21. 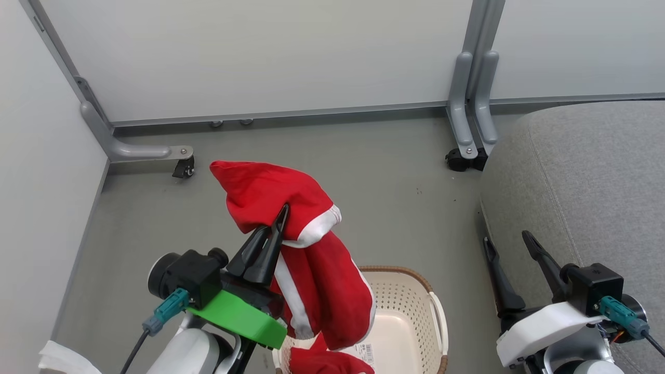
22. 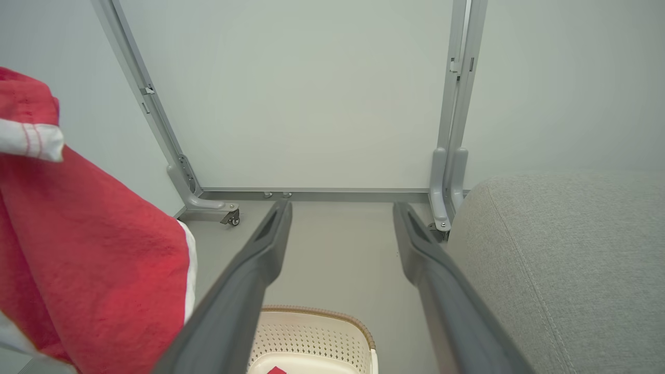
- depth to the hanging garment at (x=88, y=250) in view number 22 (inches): 6.7
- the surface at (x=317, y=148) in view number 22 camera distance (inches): 35.1
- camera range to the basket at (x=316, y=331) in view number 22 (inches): 19.9
